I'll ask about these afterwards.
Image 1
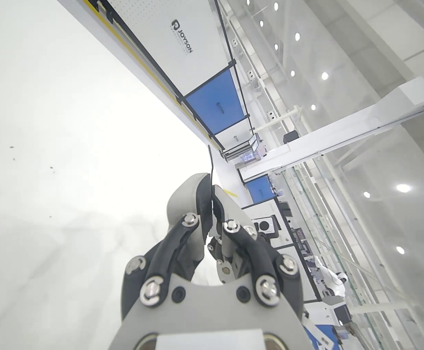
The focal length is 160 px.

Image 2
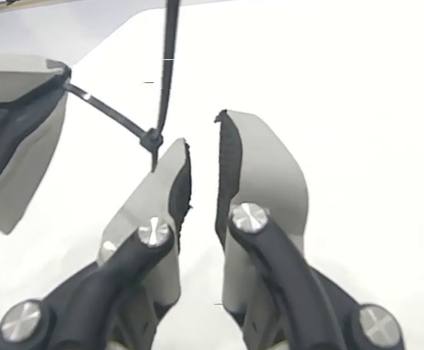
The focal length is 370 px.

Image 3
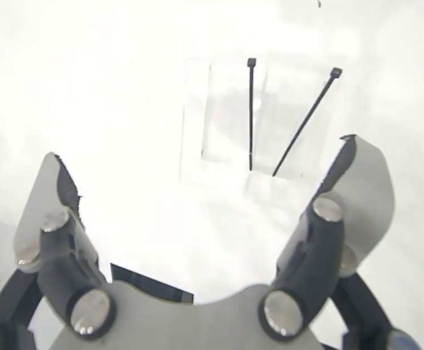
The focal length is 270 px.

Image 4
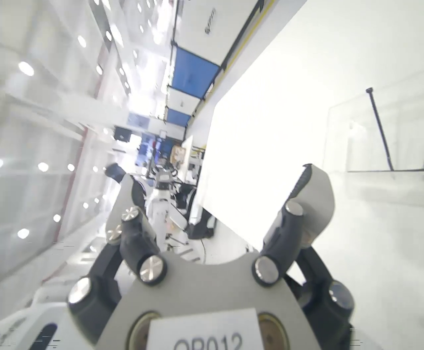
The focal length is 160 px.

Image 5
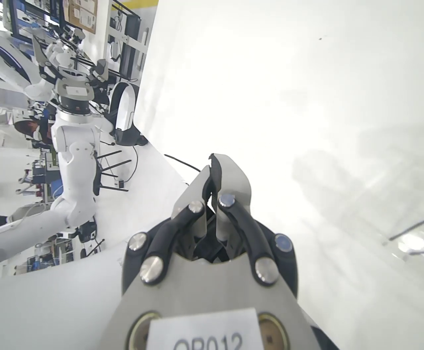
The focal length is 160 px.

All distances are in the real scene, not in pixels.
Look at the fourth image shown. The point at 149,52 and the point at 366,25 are 648 centimetres apart.
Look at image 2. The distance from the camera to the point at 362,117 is 27 centimetres.
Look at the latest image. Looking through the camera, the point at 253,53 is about 28 centimetres away.
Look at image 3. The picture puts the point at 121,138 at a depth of 25 centimetres.
